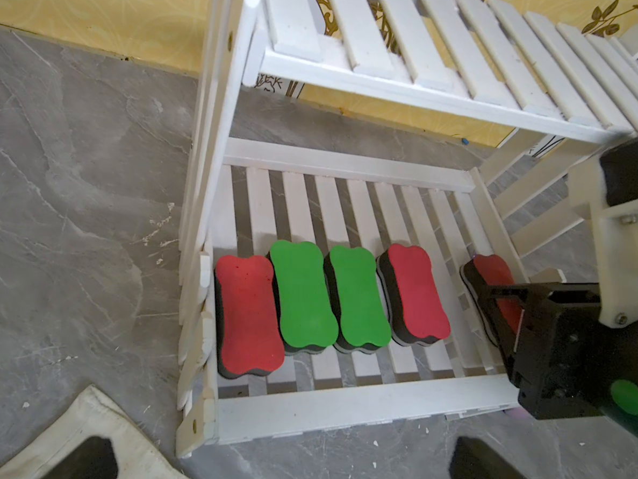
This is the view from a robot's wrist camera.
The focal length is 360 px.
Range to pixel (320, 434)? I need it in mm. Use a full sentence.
Along the camera's viewing axis, pixel (320, 434) is 343 mm out.
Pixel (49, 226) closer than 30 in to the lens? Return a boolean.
True
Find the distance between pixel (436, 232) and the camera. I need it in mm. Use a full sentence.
The estimated depth of pixel (436, 232) from the camera is 365 mm.
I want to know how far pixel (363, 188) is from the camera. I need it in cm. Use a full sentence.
Pixel (363, 188) sits 33.8 cm from the camera.
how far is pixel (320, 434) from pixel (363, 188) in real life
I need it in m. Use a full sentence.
Going straight from pixel (363, 188) to pixel (320, 434) covers 0.223 m.
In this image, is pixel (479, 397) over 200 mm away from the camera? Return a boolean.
True
